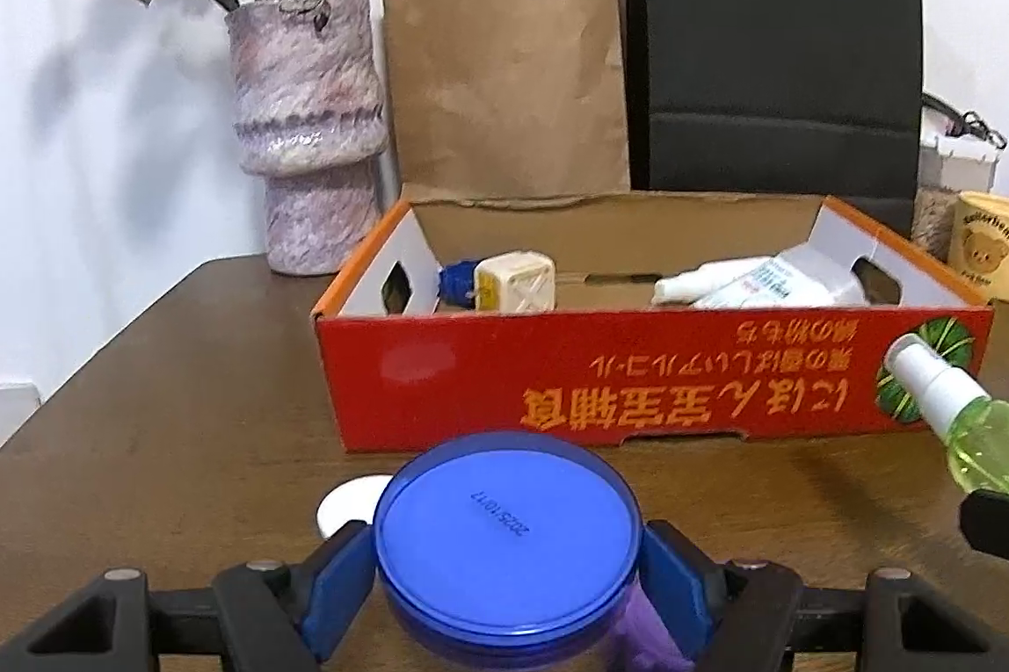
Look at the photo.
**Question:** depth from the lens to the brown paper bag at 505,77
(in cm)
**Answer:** 51.6

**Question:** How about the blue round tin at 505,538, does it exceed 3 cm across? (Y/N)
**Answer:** Y

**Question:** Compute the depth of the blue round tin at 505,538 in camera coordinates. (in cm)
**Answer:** 14.7

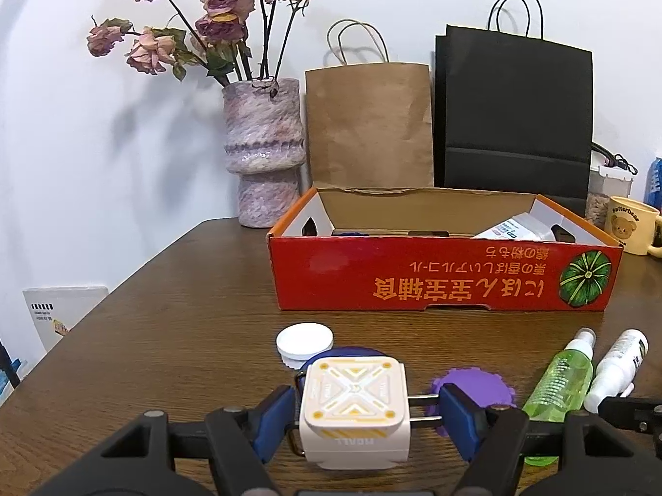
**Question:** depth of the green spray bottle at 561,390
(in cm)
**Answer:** 17.9

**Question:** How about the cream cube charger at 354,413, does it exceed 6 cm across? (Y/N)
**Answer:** N

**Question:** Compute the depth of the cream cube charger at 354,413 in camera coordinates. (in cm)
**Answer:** 12.9

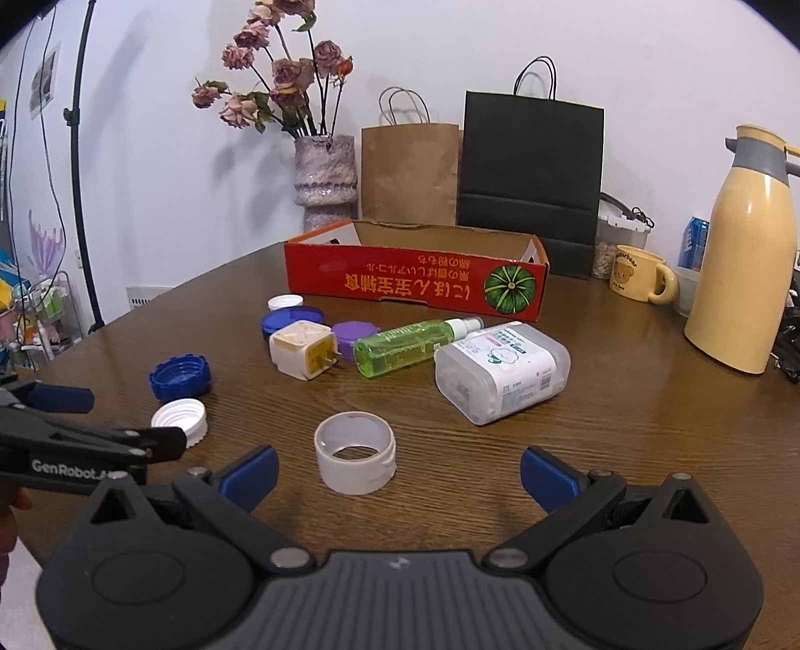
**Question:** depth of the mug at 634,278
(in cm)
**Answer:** 51.6

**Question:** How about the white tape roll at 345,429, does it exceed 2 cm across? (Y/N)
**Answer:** Y

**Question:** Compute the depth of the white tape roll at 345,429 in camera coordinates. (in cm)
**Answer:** 21.8

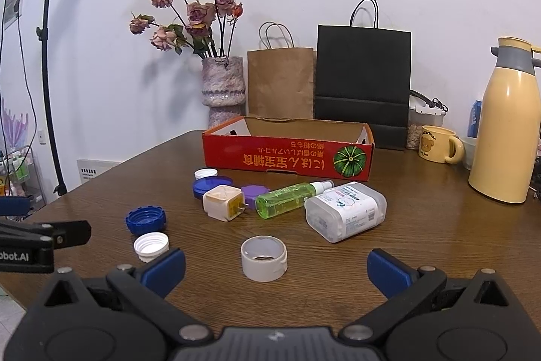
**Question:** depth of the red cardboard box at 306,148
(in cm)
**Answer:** 49.4

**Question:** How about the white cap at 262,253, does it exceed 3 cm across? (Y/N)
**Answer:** Y

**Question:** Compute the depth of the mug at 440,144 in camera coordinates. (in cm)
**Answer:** 59.9

